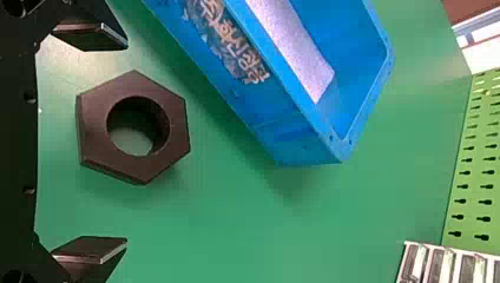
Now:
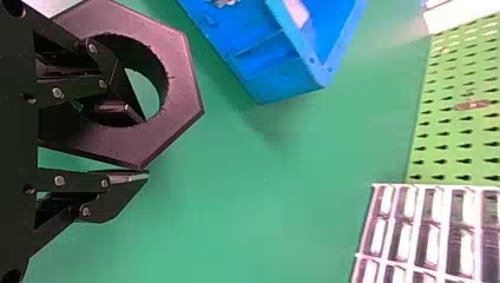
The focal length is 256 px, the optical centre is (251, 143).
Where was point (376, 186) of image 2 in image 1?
[408, 245]
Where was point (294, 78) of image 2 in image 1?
[313, 151]
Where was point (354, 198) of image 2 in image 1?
[381, 258]
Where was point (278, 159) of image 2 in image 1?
[299, 220]
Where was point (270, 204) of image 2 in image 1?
[289, 267]
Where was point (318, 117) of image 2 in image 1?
[343, 173]
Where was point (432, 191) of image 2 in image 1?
[471, 259]
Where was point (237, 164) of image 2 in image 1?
[257, 227]
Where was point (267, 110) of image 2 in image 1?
[289, 171]
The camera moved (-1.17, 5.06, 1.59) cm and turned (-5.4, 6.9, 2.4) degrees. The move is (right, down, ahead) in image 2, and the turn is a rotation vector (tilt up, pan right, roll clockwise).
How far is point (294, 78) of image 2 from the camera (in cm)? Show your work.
Match in image 1: (313, 151)
Lens distortion: small
Without the rotation = (313, 151) rotated by (5.4, -6.9, -2.4) degrees = (281, 125)
Disparity in y = 125 - 78 = 47 px
Pixels from centre = 125 - 143 = -18 px
Depth = (focal length * move down - pixels from centre * move ahead) / disparity = (256 * 5.06 - (-18) * 1.59) / 47 = (1295.36 - (-28.62)) / 47 = 1323.98 / 47 = 28.2 cm
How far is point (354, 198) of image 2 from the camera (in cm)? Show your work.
Match in image 1: (381, 258)
Lens distortion: small
Without the rotation = (381, 258) rotated by (5.4, -6.9, -2.4) degrees = (344, 221)
Disparity in y = 221 - 198 = 23 px
Pixels from centre = 221 - 143 = 78 px
Depth = (focal length * move down - pixels from centre * move ahead) / disparity = (256 * 5.06 - 78 * 1.59) / 23 = (1295.36 - 124.02) / 23 = 1171.34 / 23 = 50.9 cm
